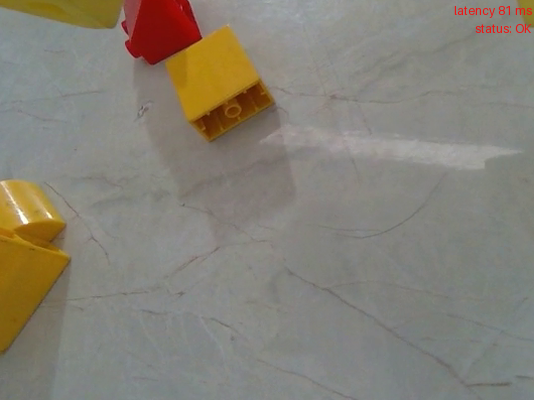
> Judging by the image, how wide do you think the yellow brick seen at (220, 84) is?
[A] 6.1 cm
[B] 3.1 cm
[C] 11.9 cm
B
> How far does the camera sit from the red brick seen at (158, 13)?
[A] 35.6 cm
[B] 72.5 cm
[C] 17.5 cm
C
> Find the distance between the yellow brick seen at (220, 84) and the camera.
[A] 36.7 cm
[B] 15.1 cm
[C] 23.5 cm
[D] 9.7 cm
B
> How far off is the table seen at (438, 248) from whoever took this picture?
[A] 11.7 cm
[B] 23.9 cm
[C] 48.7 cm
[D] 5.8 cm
A
